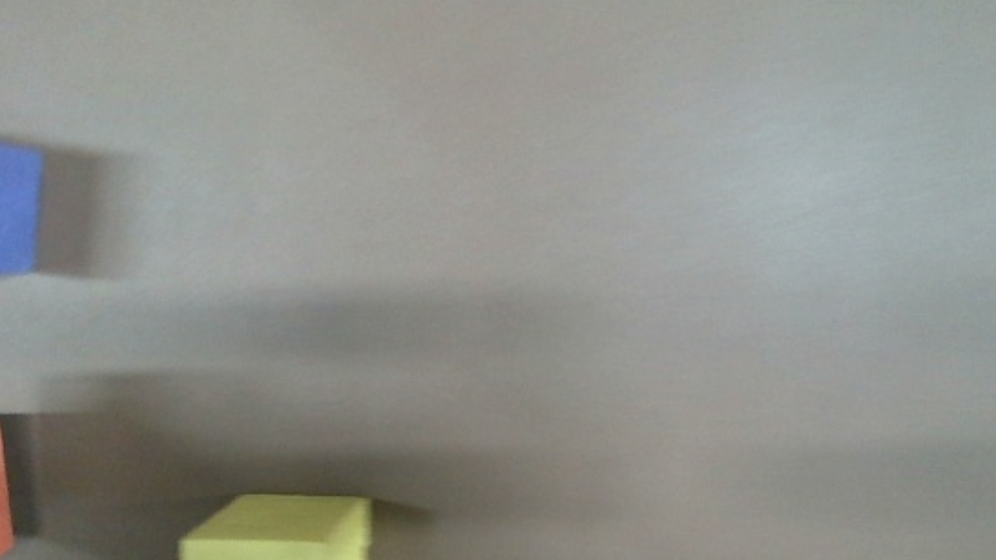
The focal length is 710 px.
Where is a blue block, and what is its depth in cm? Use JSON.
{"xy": [4, 172], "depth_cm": 31.5}
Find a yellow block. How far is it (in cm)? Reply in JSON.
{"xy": [270, 540], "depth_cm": 29.2}
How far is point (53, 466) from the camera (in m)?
0.352
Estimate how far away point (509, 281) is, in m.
0.332
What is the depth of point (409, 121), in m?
0.325
